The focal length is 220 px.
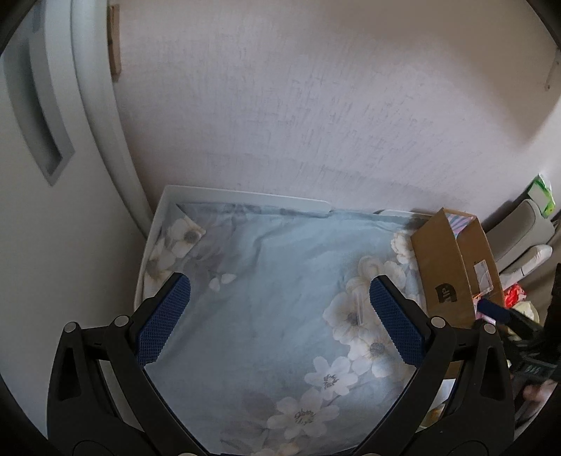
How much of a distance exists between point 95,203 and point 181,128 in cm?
15.3

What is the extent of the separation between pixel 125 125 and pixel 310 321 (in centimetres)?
37.9

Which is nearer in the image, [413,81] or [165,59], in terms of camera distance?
[165,59]

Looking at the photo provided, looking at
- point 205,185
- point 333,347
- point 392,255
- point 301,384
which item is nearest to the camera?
point 301,384

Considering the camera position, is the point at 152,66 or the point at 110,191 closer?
the point at 152,66

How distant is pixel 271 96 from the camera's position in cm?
22.0

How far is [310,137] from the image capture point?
0.885 feet

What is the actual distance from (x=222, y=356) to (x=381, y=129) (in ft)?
1.212

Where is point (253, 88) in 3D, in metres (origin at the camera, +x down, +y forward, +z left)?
(-0.150, 0.210, 0.031)

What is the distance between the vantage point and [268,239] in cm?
35.2

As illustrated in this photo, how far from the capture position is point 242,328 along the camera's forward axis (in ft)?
0.867

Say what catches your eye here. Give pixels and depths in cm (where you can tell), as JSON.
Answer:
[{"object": "pale wall", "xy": [315, 105], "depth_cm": 23.0}, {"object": "white cabinet door", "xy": [52, 140]}, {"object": "light blue floral cloth", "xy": [266, 315], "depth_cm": 28.1}]

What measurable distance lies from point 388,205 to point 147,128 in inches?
17.06

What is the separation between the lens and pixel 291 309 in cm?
29.2

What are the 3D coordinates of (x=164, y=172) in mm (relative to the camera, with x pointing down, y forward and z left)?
(-77, 295, 178)

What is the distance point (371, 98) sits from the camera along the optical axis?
0.218m

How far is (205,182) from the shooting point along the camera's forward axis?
1.054ft

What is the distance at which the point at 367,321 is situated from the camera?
0.297 meters
